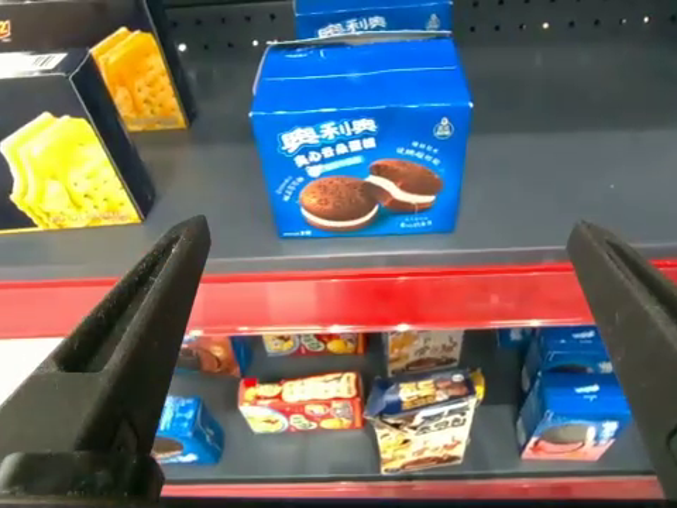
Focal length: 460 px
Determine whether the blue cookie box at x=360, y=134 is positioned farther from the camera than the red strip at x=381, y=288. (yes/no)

No

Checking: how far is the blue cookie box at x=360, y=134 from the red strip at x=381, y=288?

About 8.6 centimetres

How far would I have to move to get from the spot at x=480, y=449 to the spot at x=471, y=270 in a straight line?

About 38.8 centimetres

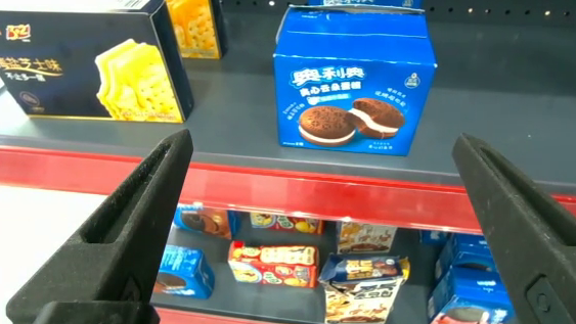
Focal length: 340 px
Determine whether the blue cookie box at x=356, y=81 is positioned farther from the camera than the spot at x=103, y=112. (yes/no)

No

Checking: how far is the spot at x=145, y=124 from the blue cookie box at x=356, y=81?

About 18.7 centimetres

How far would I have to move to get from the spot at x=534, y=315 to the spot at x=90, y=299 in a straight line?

About 10.0 centimetres

